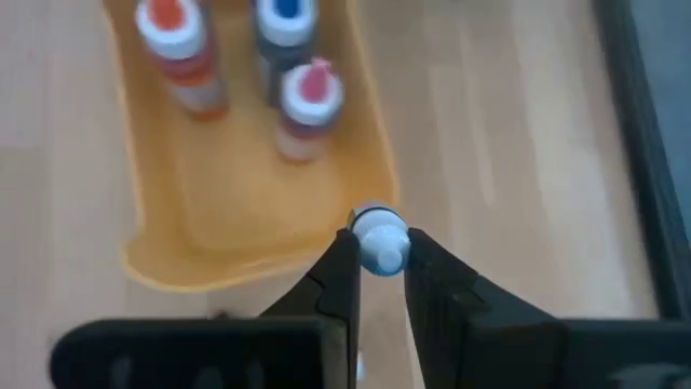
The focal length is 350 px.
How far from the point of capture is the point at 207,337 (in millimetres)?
34

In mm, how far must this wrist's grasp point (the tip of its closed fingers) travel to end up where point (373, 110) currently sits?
114

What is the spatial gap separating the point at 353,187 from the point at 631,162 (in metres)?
0.285

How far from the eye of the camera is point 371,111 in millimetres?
201

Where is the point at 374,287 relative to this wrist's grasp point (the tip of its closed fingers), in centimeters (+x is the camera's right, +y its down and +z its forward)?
(1.2, 5.1, 15.7)

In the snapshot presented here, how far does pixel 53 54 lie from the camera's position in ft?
0.792

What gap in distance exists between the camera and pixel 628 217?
12.91 inches

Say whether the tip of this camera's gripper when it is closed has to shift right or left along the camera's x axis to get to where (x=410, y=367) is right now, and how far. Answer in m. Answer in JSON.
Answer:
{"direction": "right", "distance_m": 0.039}

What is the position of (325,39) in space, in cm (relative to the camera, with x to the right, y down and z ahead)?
(-1.2, -10.3, 23.1)

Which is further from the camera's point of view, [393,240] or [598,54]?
[598,54]

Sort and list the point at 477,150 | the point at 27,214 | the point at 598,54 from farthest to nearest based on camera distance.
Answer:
the point at 598,54, the point at 477,150, the point at 27,214

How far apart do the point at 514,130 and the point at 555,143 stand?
1.74 inches

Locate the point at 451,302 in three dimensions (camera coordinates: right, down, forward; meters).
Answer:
(0.020, 0.020, 0.064)

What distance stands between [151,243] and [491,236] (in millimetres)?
253

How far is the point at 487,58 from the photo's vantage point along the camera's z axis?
320mm

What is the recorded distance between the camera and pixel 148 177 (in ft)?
0.696

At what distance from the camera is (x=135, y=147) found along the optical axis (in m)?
0.201

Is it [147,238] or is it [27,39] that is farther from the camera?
[27,39]

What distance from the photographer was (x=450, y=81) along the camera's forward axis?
12.12 inches

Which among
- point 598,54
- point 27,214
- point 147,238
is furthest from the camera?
point 598,54

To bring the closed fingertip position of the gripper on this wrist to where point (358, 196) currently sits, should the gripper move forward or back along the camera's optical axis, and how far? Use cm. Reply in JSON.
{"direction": "forward", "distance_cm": 13.6}

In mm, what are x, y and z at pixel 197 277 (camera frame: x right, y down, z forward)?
(-80, 44, 191)

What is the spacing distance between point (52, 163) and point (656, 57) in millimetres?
530

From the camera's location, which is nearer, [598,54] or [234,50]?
[234,50]

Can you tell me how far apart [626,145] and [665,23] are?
0.143 meters

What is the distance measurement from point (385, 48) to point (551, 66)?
0.167 meters

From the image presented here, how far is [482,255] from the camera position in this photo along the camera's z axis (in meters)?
0.290
